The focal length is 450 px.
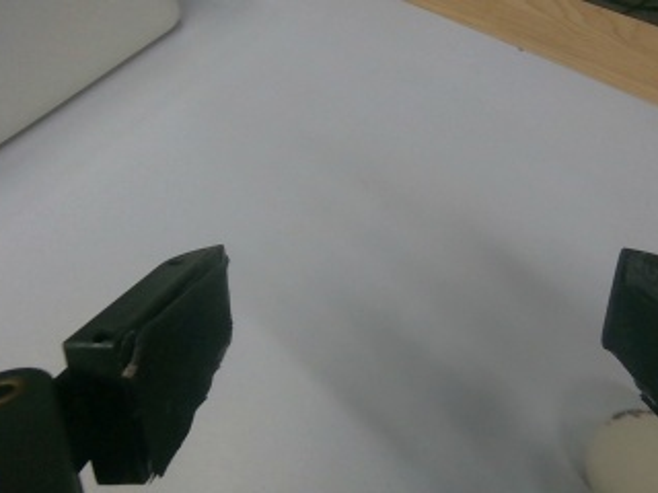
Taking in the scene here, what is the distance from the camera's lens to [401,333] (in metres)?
0.204

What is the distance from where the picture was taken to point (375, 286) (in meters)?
0.218

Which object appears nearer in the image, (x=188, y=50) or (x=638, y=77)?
(x=638, y=77)

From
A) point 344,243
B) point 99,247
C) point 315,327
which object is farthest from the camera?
point 99,247

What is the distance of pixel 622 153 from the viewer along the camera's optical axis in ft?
0.756

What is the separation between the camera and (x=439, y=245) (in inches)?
8.78

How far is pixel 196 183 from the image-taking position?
0.271m

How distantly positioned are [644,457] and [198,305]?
14.7 centimetres

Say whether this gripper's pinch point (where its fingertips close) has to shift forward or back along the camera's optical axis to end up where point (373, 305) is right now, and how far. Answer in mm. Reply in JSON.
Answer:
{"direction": "forward", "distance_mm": 103}

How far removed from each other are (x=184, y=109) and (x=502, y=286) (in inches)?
9.11

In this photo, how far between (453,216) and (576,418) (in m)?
0.109

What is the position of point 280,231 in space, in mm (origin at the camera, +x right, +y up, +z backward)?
(-25, 8, -244)

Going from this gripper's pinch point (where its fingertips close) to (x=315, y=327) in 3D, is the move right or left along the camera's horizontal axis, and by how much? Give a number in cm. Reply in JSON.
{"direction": "left", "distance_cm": 2.5}

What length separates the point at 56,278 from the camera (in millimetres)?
254

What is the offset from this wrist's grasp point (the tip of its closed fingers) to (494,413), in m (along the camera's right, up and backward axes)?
(0.049, -0.064, -0.069)

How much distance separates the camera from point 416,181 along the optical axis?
244mm

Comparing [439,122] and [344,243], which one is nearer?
[344,243]

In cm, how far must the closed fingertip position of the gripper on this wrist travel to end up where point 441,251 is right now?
11.6

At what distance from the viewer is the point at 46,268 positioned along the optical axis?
259mm

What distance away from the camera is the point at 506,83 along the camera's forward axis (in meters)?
0.270

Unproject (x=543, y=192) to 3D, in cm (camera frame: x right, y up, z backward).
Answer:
(11.4, 2.9, -22.7)

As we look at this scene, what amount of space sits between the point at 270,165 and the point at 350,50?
0.357 feet

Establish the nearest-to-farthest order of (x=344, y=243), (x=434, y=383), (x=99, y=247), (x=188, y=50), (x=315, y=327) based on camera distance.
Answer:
(x=434, y=383)
(x=315, y=327)
(x=344, y=243)
(x=99, y=247)
(x=188, y=50)

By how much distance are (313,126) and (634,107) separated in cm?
19.0

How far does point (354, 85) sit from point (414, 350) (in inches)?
7.03

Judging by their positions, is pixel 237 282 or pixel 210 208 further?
pixel 210 208

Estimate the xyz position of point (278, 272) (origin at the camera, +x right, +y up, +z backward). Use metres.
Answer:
(-0.025, -0.013, -0.232)
